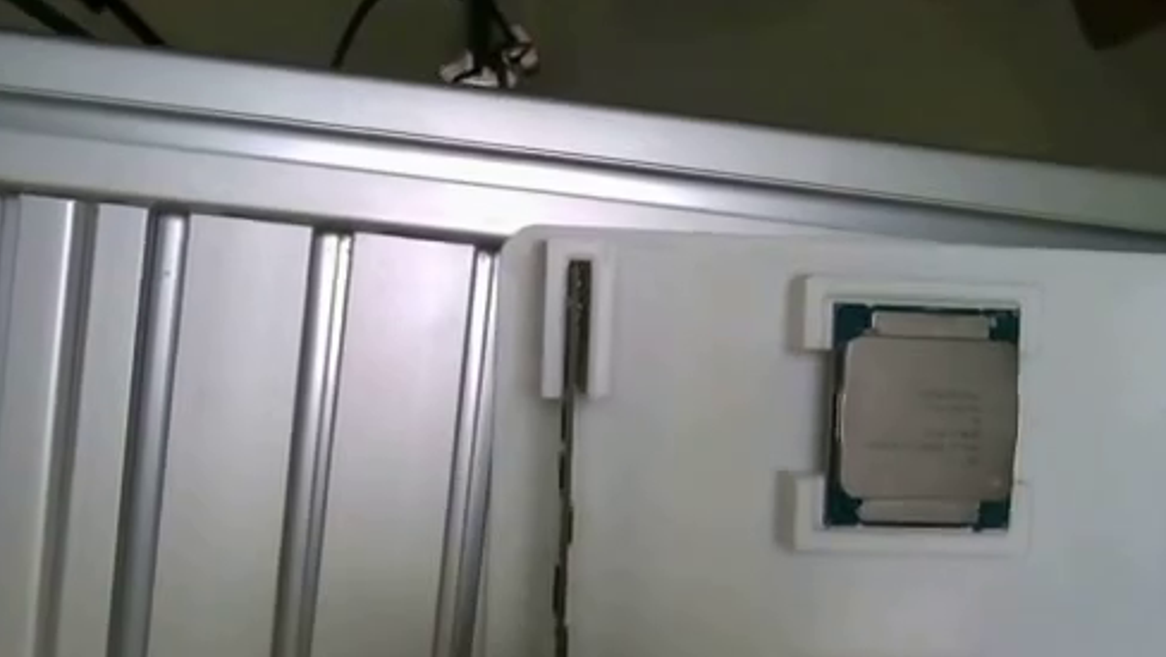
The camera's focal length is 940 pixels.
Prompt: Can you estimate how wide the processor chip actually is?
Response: 1.7 inches

